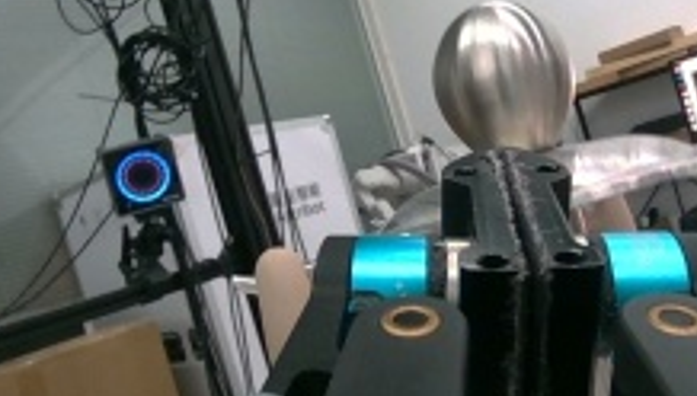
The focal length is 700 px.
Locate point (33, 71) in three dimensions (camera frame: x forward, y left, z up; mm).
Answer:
(2902, 1239, 504)

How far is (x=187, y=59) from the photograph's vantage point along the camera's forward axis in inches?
57.07

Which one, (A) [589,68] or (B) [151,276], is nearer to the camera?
(B) [151,276]

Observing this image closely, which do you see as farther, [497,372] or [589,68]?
[589,68]

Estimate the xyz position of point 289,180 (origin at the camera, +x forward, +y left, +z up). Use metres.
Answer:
(2.436, 0.197, 0.061)

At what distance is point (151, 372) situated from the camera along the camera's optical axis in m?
2.11

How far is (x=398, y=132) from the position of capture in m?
3.81

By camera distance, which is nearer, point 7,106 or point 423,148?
point 7,106

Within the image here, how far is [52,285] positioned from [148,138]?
160.2 cm

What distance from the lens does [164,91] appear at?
57.39 inches

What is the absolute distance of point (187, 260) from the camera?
1.45 metres

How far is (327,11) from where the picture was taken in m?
3.67

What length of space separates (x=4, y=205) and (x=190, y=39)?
161.9cm

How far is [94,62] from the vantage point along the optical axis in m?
3.07

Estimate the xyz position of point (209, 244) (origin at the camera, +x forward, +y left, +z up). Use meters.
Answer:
(1.884, 0.359, -0.121)

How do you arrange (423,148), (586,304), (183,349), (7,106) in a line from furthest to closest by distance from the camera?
1. (423,148)
2. (7,106)
3. (183,349)
4. (586,304)

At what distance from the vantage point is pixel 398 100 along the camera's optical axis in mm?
3777

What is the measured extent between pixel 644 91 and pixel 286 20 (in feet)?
5.71

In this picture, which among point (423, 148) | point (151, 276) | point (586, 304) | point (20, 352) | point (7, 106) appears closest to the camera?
point (586, 304)

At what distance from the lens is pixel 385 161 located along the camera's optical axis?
3052 millimetres

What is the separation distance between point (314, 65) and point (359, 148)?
474 millimetres

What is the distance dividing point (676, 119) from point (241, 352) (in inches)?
85.16

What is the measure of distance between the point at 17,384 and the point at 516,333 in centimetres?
204.5
